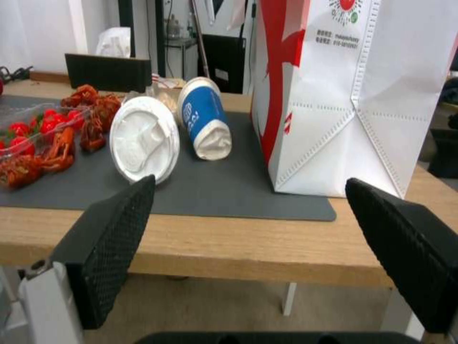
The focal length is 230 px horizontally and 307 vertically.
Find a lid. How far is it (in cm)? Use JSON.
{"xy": [143, 133], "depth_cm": 29.5}
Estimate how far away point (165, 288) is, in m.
1.195
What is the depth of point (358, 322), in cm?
115.0
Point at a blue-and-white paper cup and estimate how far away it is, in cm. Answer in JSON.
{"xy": [201, 112], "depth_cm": 40.1}
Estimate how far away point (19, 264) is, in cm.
23.9
